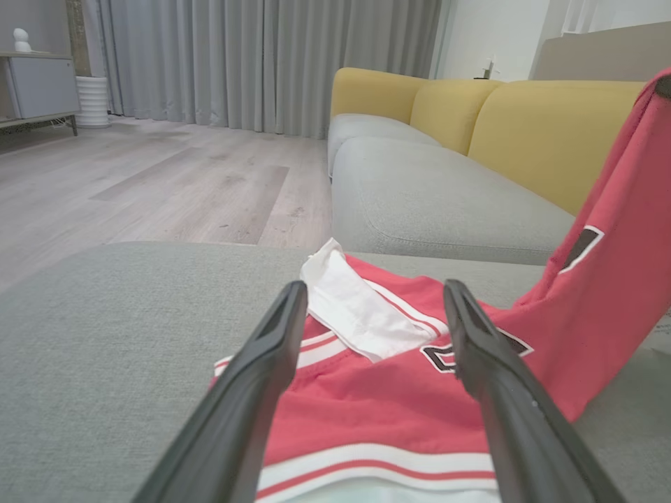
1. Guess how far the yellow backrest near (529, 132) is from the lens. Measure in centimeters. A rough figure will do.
Estimated at 109 centimeters.
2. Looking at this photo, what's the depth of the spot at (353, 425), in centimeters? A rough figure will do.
Estimated at 18 centimeters.
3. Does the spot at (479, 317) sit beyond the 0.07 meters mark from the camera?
Yes
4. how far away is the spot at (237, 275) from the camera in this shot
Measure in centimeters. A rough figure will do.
Around 34 centimeters.
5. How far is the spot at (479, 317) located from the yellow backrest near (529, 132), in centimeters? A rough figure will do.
Around 125 centimeters, point to point.
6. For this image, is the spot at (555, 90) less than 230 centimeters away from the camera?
Yes
